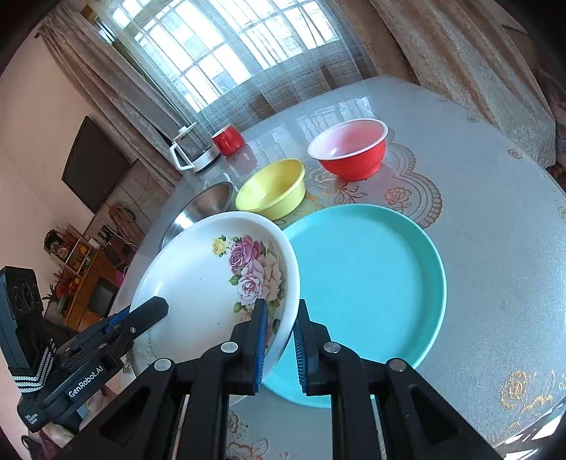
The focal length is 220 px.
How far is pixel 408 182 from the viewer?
22.5 centimetres

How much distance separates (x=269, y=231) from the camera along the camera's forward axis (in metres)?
0.142

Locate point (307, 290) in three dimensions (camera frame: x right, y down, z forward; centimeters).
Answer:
(2.8, 4.2, 21.0)

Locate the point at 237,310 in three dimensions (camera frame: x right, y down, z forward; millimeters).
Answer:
(-28, 44, 145)

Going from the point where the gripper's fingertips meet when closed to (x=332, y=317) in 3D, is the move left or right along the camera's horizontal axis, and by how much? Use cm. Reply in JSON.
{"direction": "right", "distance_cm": 4.6}

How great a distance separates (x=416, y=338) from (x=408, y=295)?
38 mm

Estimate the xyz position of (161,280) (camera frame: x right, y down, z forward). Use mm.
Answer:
(-106, 30, 175)

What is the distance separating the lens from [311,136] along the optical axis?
0.442 m

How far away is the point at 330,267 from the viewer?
21.2 centimetres

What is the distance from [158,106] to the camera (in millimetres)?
885

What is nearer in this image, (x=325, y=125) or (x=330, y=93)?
(x=325, y=125)

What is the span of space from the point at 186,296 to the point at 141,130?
124.2 cm

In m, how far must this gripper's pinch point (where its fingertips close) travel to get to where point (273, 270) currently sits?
0.025

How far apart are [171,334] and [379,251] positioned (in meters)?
0.199

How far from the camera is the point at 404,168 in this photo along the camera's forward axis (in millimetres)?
241

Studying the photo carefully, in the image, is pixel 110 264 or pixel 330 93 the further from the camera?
pixel 110 264

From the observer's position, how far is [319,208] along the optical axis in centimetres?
28.0

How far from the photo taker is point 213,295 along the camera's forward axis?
16.0 centimetres

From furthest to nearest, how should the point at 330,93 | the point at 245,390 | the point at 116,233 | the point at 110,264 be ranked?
the point at 110,264 > the point at 116,233 > the point at 330,93 > the point at 245,390

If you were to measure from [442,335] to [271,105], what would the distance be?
1.182m

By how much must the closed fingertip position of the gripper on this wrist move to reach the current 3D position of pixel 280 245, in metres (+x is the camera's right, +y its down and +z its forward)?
(0.000, -0.038, 0.002)

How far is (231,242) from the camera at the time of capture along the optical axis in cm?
17.4

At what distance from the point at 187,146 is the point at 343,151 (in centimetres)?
61.4

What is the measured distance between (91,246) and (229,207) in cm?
307.7

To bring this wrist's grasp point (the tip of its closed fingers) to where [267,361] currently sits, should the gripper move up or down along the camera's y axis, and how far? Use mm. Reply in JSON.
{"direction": "down", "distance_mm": 19}

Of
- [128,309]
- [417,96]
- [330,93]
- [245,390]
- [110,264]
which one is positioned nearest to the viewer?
[245,390]
